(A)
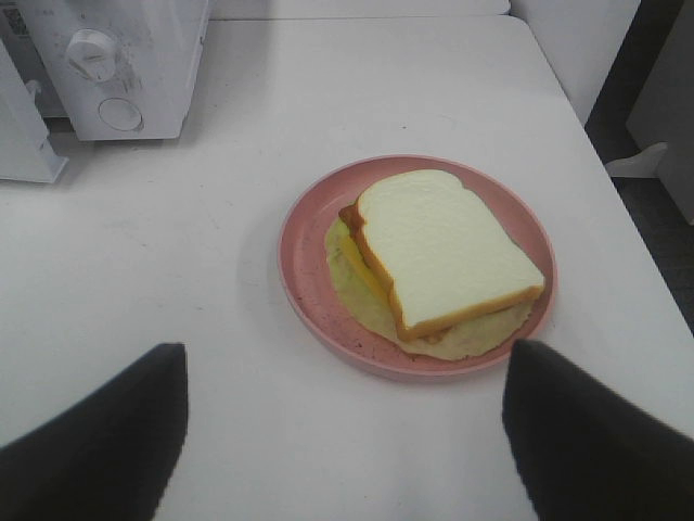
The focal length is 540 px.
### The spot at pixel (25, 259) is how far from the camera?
43.9 cm.

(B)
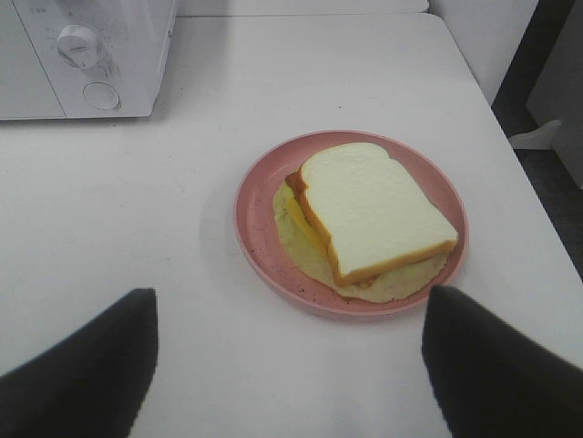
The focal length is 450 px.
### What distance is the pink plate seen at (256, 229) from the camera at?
42.4 cm.

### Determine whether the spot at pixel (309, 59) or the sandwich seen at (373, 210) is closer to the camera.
The sandwich seen at (373, 210).

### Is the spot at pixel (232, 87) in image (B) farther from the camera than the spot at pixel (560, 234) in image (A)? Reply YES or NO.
YES.

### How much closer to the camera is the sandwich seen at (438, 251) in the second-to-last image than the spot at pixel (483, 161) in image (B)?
11.1 cm.

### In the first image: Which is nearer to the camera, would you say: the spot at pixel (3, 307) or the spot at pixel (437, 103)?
The spot at pixel (3, 307).

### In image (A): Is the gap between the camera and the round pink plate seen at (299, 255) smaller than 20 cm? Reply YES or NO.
NO.

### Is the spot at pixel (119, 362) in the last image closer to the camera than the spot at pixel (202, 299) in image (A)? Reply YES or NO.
YES.

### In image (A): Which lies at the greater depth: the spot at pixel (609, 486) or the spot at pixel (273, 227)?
The spot at pixel (273, 227).

